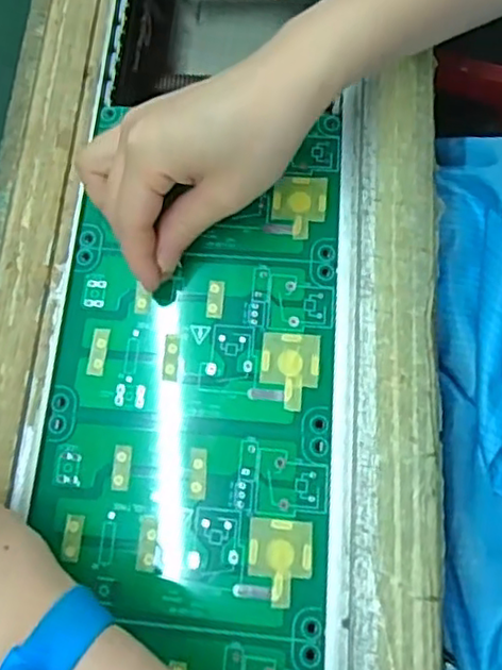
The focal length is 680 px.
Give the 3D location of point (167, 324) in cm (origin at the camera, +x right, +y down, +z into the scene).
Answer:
(-4.3, -0.6, 35.2)

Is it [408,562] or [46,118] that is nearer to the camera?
[408,562]

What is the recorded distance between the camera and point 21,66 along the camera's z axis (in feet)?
1.20

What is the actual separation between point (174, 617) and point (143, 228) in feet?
0.57

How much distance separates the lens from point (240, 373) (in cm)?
34.7

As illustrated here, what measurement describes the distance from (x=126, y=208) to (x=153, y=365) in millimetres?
85

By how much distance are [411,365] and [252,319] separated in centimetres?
8.0

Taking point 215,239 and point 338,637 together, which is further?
point 215,239

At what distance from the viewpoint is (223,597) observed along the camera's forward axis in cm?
33.1

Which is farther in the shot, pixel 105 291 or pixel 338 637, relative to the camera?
pixel 105 291

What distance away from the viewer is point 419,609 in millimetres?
316

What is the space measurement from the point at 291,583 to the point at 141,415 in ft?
0.33

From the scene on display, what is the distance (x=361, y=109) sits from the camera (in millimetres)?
359

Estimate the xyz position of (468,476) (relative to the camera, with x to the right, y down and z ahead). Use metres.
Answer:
(0.139, 0.087, 0.464)

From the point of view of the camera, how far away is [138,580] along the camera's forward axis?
1.095 ft

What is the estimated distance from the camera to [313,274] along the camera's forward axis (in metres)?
0.35

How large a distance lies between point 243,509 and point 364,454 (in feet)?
0.20

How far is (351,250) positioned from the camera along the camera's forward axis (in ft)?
1.14

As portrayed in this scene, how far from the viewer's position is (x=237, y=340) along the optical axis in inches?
13.78

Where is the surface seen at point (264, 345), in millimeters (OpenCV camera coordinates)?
(6, 4, 348)

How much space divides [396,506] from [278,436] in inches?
2.39
